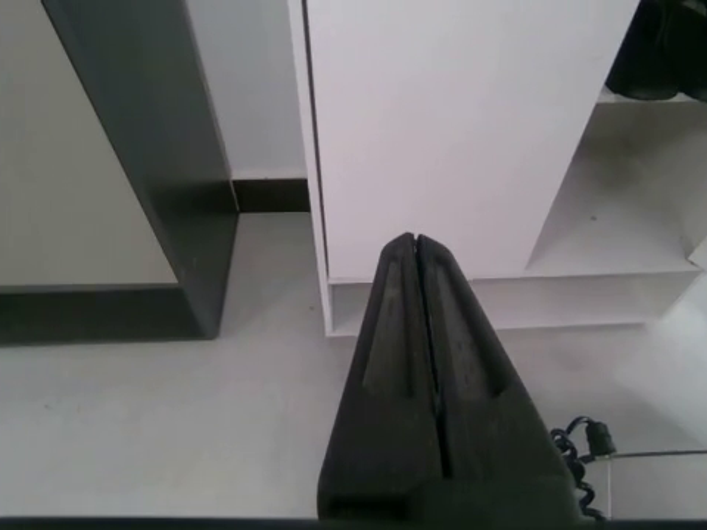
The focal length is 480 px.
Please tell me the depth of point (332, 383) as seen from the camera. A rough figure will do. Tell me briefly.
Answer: Somewhere near 66 cm.
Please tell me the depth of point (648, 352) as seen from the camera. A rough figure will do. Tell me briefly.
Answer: Somewhere near 69 cm.
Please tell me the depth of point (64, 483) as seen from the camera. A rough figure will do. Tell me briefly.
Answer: Somewhere near 59 cm.
